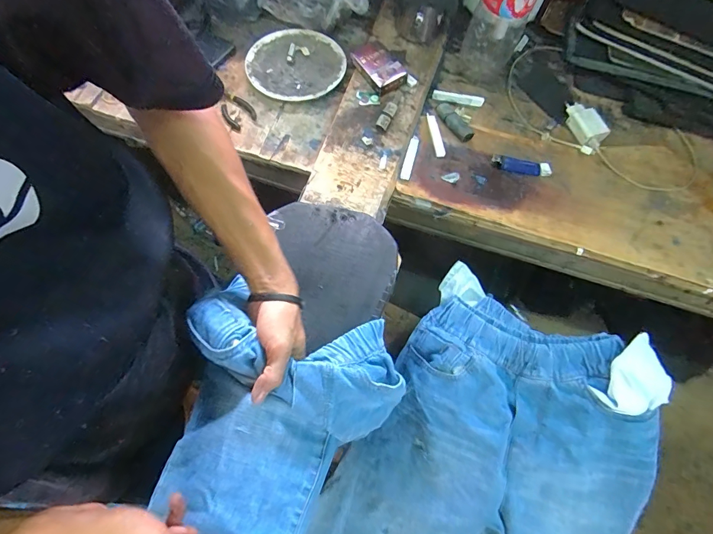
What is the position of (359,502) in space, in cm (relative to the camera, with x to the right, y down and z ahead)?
(0.5, 41.3, 68.6)

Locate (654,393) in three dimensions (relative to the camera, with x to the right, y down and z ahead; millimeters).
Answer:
(394, 167, 518)

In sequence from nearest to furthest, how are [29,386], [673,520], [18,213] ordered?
[18,213], [29,386], [673,520]

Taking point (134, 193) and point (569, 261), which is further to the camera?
point (569, 261)

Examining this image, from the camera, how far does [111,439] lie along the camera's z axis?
0.410m

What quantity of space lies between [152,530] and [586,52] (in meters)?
0.924

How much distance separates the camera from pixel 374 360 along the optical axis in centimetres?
45.9

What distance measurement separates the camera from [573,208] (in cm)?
62.2

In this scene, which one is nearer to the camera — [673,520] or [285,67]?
[285,67]

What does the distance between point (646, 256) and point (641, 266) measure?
0.056 ft

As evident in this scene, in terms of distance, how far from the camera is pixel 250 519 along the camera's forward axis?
390 mm

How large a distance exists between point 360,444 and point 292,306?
375mm

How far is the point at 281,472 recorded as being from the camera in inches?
15.92

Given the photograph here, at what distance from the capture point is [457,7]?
776mm

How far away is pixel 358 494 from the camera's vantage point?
2.248 ft

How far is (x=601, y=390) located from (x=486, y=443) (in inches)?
6.68

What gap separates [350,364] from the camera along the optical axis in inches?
17.11

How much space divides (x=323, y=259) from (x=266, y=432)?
0.737 feet

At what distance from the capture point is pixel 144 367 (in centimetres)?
40.8

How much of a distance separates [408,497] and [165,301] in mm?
480

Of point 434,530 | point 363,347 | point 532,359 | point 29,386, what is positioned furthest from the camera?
point 434,530

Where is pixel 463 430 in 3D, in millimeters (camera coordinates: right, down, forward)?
(153, 235, 562)

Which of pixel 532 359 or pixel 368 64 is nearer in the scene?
pixel 532 359
